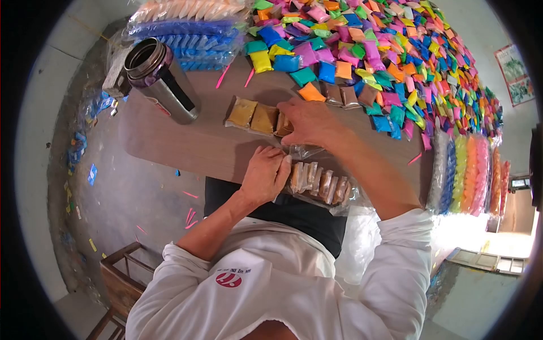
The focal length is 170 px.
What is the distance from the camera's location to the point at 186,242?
11.82 inches

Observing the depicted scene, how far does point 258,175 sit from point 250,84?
226 mm

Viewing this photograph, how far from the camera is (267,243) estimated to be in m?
0.345

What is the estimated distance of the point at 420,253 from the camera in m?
0.166

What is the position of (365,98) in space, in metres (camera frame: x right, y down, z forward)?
(0.232, -0.185, 0.402)

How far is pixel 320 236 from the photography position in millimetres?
439

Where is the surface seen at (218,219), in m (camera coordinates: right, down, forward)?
(-0.119, 0.100, 0.311)

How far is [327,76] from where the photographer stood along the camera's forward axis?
0.405 meters

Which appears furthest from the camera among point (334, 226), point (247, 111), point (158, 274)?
point (334, 226)

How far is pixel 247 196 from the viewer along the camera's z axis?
317mm

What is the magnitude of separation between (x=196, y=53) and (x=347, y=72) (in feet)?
1.281

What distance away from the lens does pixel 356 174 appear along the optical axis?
26.0 centimetres

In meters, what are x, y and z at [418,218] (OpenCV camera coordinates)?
(0.212, 0.078, 0.195)

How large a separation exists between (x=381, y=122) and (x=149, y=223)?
1313mm

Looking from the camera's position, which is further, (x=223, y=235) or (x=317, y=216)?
(x=317, y=216)

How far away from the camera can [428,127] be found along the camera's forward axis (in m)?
0.441

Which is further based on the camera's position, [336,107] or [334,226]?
[334,226]

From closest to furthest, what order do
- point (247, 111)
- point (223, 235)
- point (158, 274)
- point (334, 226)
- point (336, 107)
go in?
1. point (158, 274)
2. point (223, 235)
3. point (247, 111)
4. point (336, 107)
5. point (334, 226)

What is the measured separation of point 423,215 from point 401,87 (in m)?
0.432

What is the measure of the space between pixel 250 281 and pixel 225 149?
0.263m

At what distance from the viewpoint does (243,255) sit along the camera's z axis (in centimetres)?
31.4

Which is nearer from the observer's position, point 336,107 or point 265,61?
point 265,61

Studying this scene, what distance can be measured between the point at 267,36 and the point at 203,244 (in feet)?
1.700
